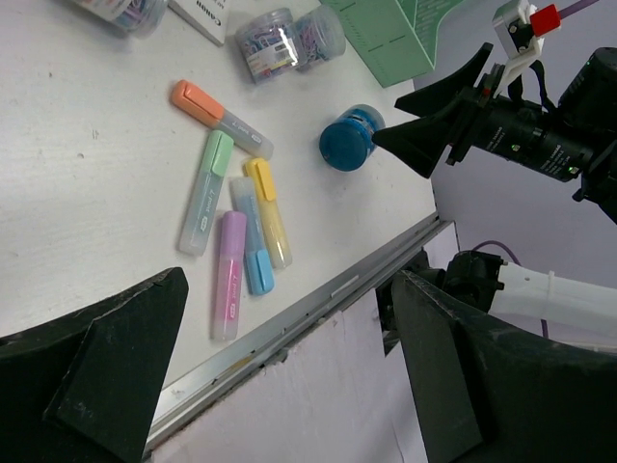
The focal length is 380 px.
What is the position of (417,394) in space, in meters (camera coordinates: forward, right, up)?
(0.116, 0.036, -0.049)

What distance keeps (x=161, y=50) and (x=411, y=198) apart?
0.51 m

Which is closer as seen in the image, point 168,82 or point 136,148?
point 136,148

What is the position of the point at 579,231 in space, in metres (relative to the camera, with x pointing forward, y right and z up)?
(0.721, 0.537, 0.008)

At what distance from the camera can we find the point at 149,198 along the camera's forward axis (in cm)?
30.4

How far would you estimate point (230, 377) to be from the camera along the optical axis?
368 millimetres

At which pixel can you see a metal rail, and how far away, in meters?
(319, 304), 0.478 meters

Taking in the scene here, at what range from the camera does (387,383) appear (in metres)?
0.59

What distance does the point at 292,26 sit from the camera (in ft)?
1.23

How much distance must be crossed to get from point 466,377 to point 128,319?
8.7 centimetres

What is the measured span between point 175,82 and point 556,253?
2.549 ft

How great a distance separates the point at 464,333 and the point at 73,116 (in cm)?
28.7

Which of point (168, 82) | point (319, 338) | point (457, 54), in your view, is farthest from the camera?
point (457, 54)

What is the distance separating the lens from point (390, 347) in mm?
608

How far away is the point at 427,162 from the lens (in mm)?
412

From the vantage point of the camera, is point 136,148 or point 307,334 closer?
point 136,148

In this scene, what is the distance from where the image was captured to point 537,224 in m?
0.76

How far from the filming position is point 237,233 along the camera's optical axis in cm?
35.1
